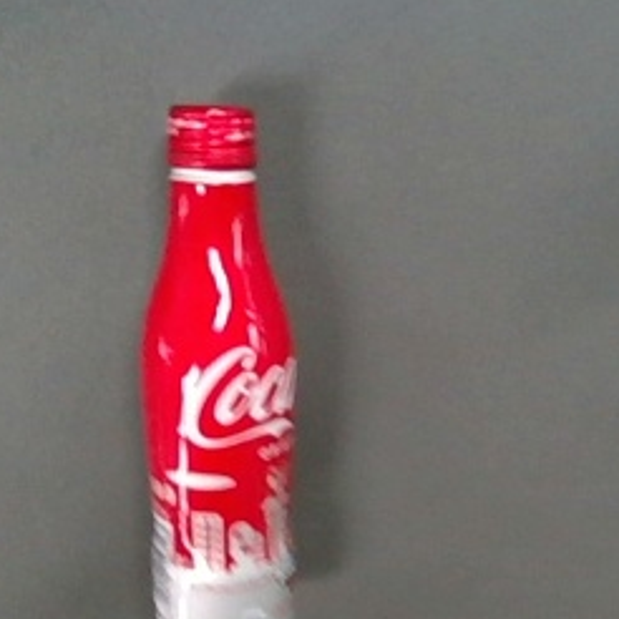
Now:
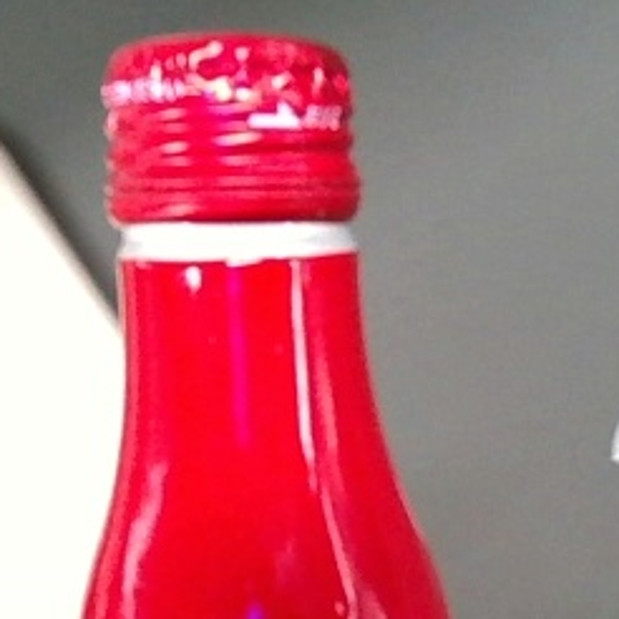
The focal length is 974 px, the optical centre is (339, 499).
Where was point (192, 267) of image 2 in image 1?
moved
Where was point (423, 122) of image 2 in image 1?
out of view
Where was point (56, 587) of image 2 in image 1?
out of view
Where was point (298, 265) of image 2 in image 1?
moved
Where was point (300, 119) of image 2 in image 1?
moved
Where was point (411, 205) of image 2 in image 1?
out of view
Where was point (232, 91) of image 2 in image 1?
moved
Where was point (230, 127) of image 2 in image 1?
moved
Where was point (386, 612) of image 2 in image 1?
moved
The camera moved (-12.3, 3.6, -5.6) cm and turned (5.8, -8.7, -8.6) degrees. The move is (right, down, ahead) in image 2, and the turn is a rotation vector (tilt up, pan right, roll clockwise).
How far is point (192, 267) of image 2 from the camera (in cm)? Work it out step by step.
Match in image 1: it moved, so can't triangulate
Estimated depth ≈ 9.5 cm
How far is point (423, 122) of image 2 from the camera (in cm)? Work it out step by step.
Match in image 1: out of view, so can't triangulate
Estimated depth ≈ 39.4 cm
